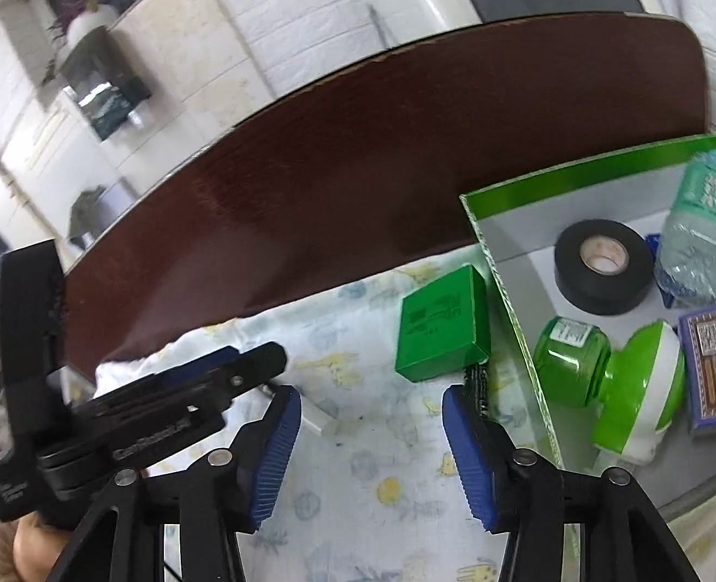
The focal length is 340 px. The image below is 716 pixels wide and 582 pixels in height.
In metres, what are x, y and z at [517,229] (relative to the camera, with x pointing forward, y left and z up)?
(0.219, -0.114, 0.045)

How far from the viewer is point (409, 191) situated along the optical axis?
215 mm

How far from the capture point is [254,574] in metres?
0.157

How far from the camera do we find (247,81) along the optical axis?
0.591 meters

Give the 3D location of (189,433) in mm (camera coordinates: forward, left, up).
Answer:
(108, 65, -53)

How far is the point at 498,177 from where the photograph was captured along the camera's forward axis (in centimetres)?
20.4

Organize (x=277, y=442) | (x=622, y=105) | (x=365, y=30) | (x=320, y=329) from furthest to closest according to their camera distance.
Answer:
(x=365, y=30)
(x=320, y=329)
(x=622, y=105)
(x=277, y=442)

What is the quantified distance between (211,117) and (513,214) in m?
0.703

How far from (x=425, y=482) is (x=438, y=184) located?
0.607ft

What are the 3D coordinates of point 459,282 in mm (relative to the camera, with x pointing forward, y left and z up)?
(201, -62, 5)

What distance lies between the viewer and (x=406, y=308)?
230mm

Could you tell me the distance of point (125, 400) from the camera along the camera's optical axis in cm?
15.5

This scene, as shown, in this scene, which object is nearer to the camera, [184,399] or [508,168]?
[184,399]

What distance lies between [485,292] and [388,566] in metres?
0.174

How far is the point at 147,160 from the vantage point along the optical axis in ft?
2.258

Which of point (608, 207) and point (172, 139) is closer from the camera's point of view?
point (608, 207)

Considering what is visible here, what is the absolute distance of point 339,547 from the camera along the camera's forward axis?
15.6 centimetres

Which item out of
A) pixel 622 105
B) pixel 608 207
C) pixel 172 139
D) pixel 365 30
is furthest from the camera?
pixel 172 139

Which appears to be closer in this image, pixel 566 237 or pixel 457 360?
pixel 457 360

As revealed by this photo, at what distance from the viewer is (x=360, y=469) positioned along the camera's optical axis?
18.7cm

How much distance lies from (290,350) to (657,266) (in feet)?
0.924

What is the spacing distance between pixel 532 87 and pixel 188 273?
29.5cm
